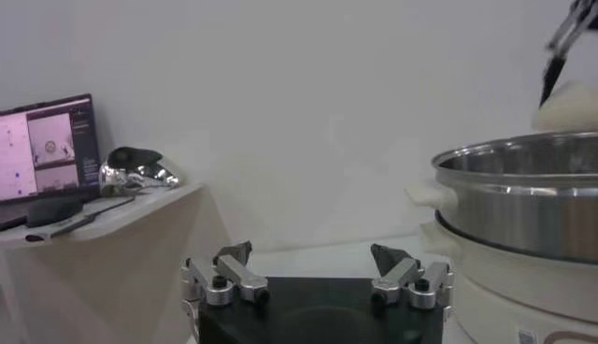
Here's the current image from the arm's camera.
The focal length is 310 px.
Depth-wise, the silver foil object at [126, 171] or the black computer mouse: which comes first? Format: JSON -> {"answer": "black computer mouse"}
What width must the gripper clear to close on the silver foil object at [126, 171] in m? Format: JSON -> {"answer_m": 0.095}
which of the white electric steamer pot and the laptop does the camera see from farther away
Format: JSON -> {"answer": "laptop"}
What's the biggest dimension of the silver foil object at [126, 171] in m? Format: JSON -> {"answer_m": 0.185}
